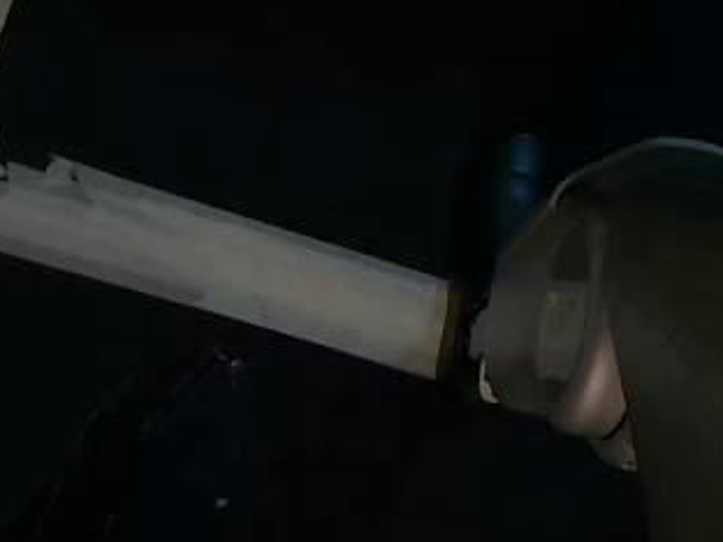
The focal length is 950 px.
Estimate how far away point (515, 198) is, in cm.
63.3
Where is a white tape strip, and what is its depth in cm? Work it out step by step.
Position in the image: (205, 258)
Opposite edges: (198, 308), (226, 211)
Span in the image = √((226 − 198)² + (308 − 211)²) = 101 px
Real span ≈ 6.9 cm
Depth = focal length × real span ÷ span in the image = 950 × 6.9 ÷ 101 = 64.9 cm
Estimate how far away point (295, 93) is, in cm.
62.3
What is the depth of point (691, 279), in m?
0.198
